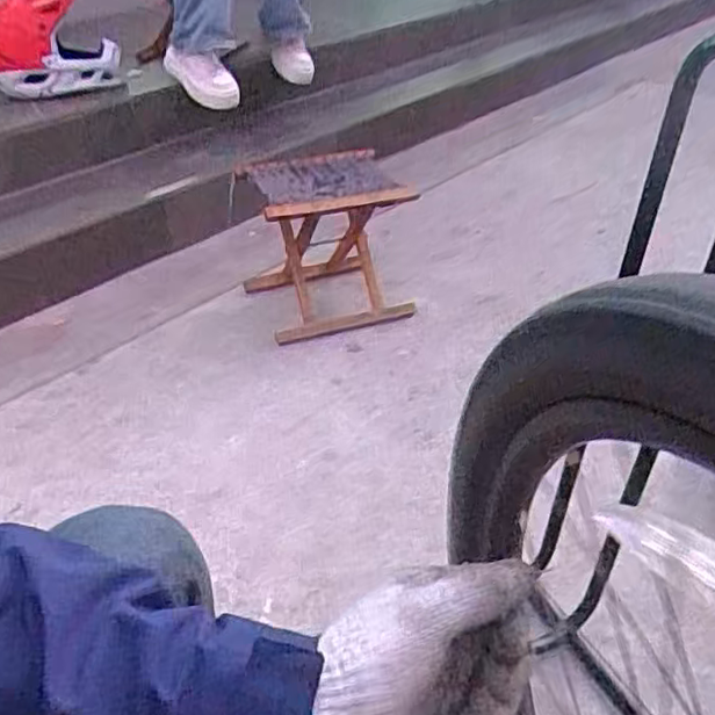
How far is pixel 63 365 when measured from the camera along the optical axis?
4.636 ft

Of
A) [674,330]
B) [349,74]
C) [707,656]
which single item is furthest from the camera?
[349,74]

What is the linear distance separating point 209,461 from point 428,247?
28.95 inches

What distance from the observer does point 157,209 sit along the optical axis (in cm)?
167.3

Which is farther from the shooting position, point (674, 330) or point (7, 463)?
point (7, 463)

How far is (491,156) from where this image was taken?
189.5 cm

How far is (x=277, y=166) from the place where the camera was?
141.2 centimetres

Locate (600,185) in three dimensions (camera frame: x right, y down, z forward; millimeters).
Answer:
(553, -392, 1670)

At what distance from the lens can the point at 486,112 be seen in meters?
1.999

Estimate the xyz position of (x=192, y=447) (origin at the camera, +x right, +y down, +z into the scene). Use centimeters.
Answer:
(-27.8, 15.1, 123.1)

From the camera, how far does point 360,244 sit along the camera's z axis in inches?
58.45

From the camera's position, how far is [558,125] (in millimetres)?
1901

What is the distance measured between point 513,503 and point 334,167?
972 millimetres

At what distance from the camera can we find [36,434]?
1262 millimetres

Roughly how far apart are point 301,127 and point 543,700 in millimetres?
1674

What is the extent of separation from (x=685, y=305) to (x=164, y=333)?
133.6 cm

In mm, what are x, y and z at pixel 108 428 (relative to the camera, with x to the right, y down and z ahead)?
(-431, 123, 1269)

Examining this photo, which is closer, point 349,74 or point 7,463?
point 7,463

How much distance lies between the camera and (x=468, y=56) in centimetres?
194.3

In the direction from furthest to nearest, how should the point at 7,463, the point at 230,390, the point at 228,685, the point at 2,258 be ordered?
the point at 2,258 > the point at 230,390 > the point at 7,463 > the point at 228,685

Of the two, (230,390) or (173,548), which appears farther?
(230,390)

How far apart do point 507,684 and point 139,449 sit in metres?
0.969

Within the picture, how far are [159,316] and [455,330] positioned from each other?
630 millimetres
